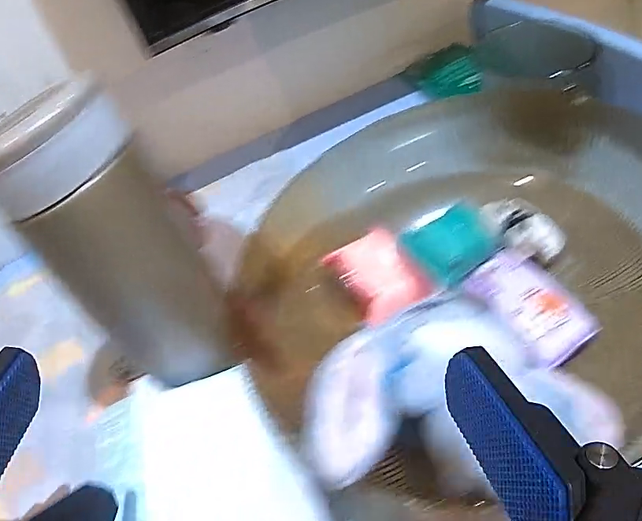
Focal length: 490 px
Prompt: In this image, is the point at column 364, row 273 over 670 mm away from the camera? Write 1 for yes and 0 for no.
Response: 0

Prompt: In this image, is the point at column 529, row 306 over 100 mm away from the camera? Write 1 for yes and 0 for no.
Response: 1

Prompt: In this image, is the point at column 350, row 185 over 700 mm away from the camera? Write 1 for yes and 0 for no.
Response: 0

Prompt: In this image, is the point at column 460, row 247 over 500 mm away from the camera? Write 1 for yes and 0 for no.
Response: 0

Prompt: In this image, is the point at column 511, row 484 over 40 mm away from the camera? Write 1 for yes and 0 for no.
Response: 1

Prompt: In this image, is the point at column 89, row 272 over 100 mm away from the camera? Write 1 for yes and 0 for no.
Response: 1

